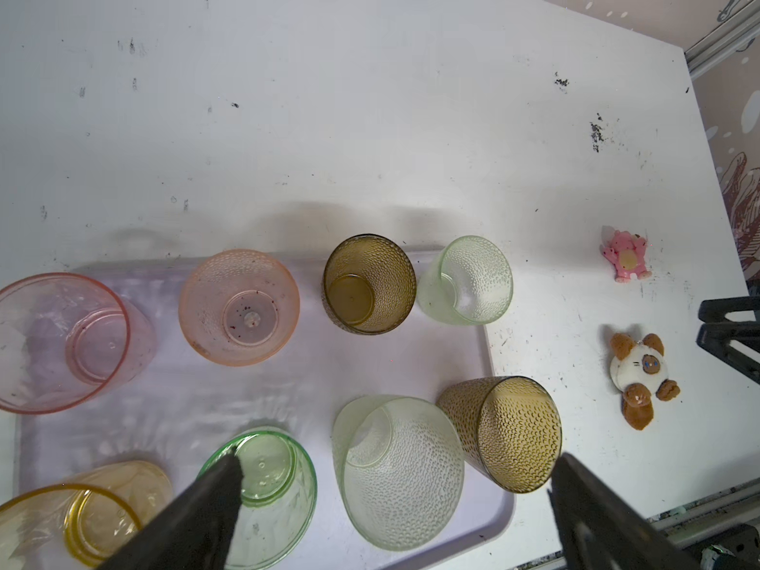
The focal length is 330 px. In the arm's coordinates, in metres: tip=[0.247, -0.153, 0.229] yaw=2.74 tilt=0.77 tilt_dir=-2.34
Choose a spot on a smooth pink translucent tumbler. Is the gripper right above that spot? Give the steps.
Smooth pink translucent tumbler: pixel (59, 342)
Where the gripper would land: (310, 404)
Gap right in the image ≈ -0.179 m
Gap up in the image ≈ 0.047 m
Image right, in the arm's axes = (cos(yaw), sin(yaw)) = (cos(2.74), sin(2.74)) = (-0.920, 0.391)
Image up, in the arm's axes = (-sin(yaw), cos(yaw)) = (-0.391, -0.920)
Move = gap right × image right + gap up × image up = -0.179 × (-0.920, 0.391) + 0.047 × (-0.391, -0.920) = (0.146, -0.113) m
Goal = tip + move = (0.247, -0.153) + (0.146, -0.113) = (0.393, -0.266) m
Length of the move = √(0.146² + (-0.113)²) = 0.185 m
Lined up (within 0.02 m)? 0.185 ≥ 0.02, so no
